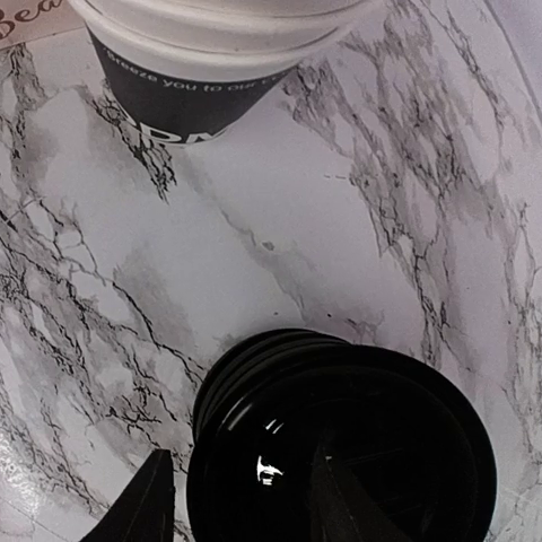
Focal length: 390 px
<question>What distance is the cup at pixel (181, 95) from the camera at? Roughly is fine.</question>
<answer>approx. 103 millimeters</answer>
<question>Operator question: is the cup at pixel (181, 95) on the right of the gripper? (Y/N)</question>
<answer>N</answer>
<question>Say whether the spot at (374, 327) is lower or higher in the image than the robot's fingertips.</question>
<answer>higher</answer>
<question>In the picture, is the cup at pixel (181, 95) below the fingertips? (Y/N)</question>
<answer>N</answer>
